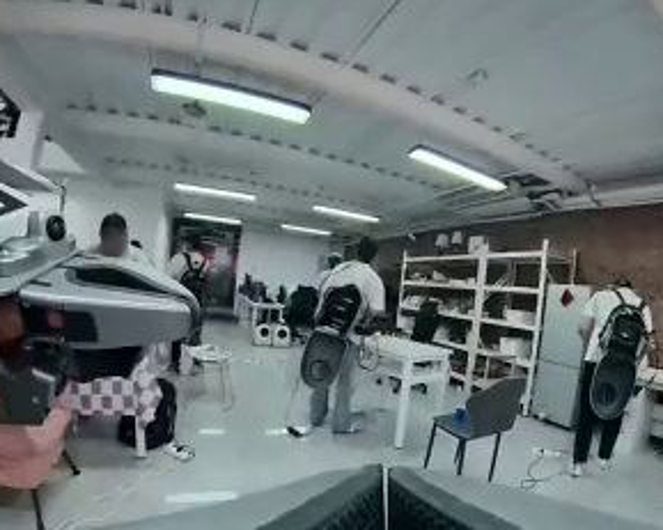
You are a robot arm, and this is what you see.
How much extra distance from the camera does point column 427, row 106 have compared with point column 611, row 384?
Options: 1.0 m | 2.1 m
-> 1.0 m
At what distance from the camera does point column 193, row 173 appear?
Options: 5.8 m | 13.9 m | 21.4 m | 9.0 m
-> 5.8 m
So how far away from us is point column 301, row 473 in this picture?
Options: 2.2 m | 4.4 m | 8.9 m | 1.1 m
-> 2.2 m
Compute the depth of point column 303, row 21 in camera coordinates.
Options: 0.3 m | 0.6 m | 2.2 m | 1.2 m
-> 2.2 m
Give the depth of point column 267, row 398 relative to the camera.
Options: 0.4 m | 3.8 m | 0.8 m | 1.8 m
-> 3.8 m
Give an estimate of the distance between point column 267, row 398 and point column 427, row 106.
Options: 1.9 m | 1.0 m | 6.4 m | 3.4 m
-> 3.4 m
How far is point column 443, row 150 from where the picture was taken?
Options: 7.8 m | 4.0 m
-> 4.0 m
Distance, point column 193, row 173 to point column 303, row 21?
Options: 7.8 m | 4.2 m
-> 4.2 m
